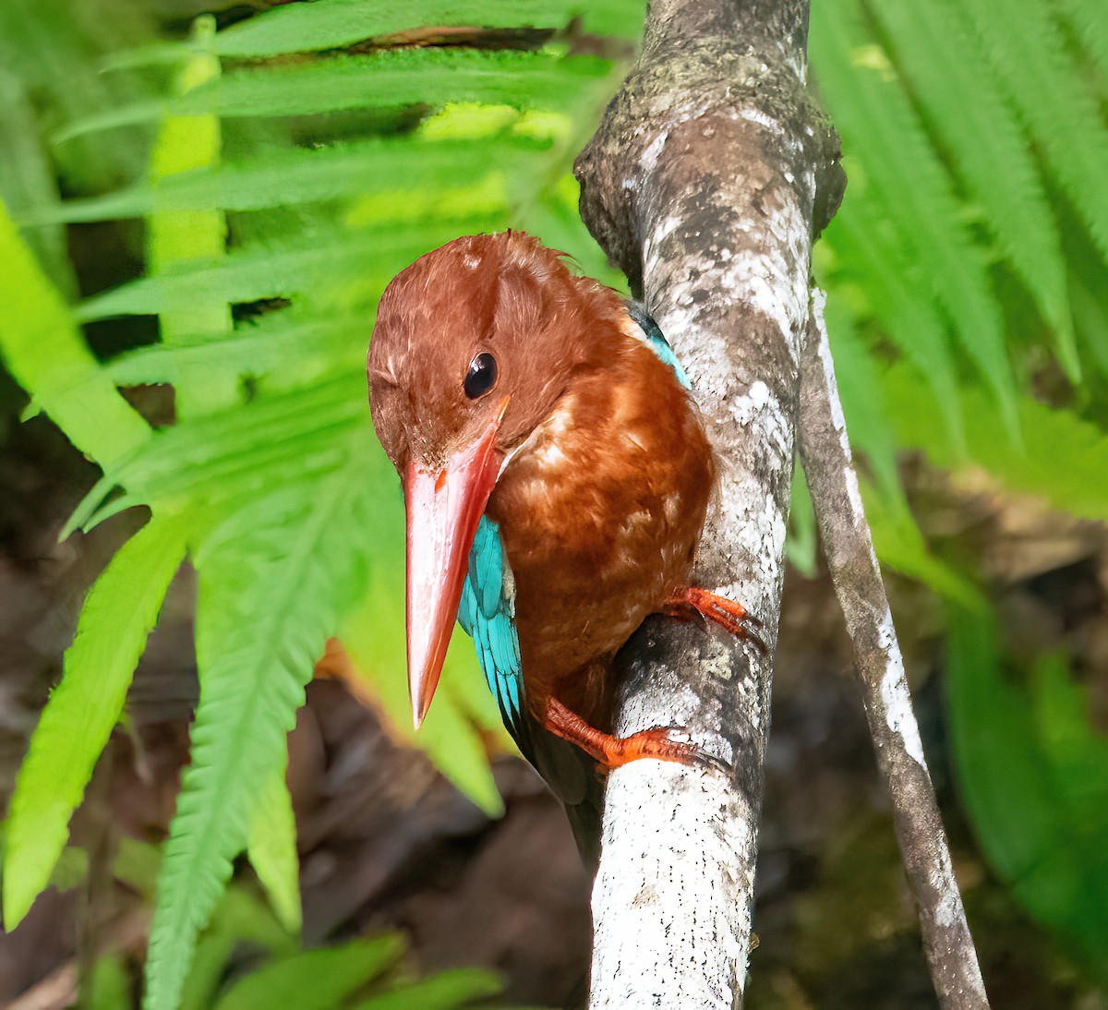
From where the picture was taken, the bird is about 388 millimetres away.
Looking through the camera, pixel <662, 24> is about 446 millimetres away.
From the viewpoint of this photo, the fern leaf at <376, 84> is 451 millimetres away.
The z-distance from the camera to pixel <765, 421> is 379 millimetres.
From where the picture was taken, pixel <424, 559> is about 355 millimetres away.
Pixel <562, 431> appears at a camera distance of 392 millimetres.
